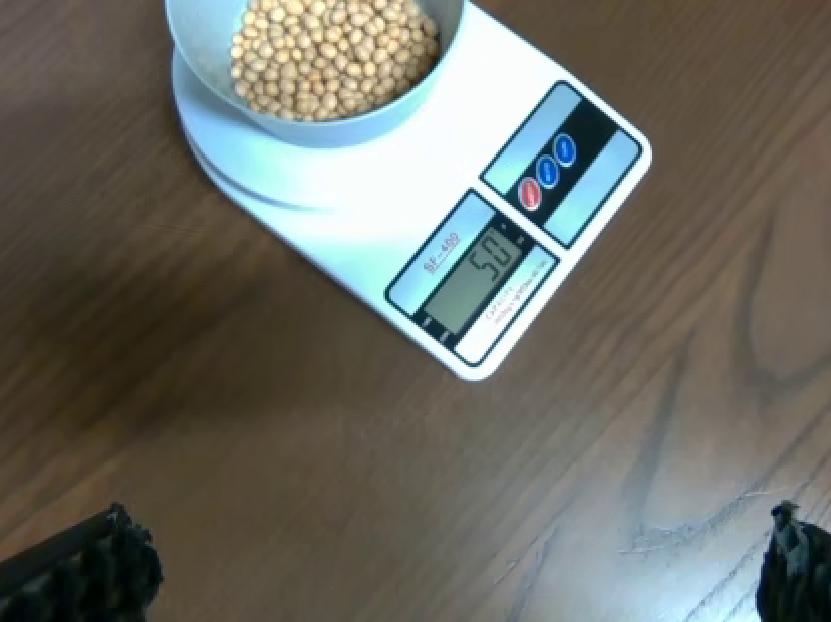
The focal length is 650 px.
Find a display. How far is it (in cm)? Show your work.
Position in the image: (482, 269)
Endpoints: (440, 322), (506, 239)
Span in pixels = sqrt((506 - 440)^2 + (322 - 239)^2) = 106 px
Real span: about 5.1 cm
Distance = focal length * real span / span in pixels = 650 * 5.1 / 106 = 31.3 cm
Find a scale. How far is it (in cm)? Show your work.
Position in the image: (446, 215)
Endpoints: (303, 253), (487, 15)
Span in pixels = sqrt((487 - 303)^2 + (253 - 15)^2) = 301 px
Real span: about 15.2 cm
Distance = focal length * real span / span in pixels = 650 * 15.2 / 301 = 32.8 cm
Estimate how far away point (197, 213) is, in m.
0.325
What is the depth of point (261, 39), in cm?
29.1
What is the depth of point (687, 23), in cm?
35.7
